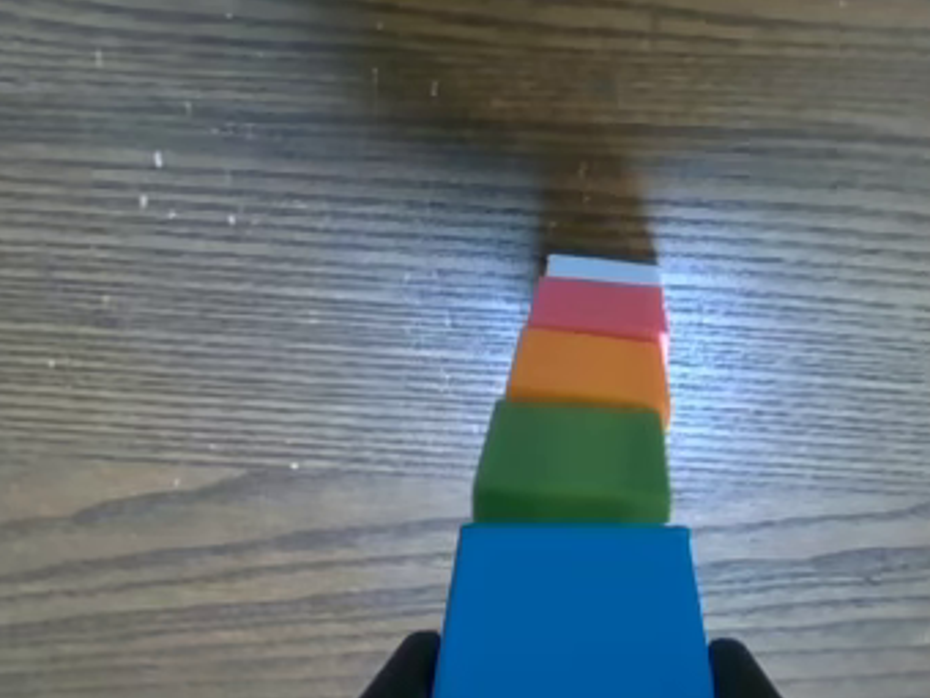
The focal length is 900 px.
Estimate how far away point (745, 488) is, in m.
0.232
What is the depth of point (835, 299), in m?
0.211
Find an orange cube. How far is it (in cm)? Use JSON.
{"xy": [592, 370], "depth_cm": 14.3}
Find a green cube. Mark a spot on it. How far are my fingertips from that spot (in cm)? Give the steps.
Where the fingertips would meet: pixel (576, 677), depth ~ 9.8 cm
Green cube: pixel (575, 458), depth ~ 12.1 cm
Forward = object depth - fingertip depth = 12.1 - 9.8 = 2.3 cm
Right of the fingertips ~ 0.0 cm
Down from the fingertips ~ -2.3 cm
Total distance = sqrt(forward**2 + right**2 + down**2) = sqrt(2.3**2 + 0.0**2 + (-2.3)**2) = 3.3 cm
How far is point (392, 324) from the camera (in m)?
0.217
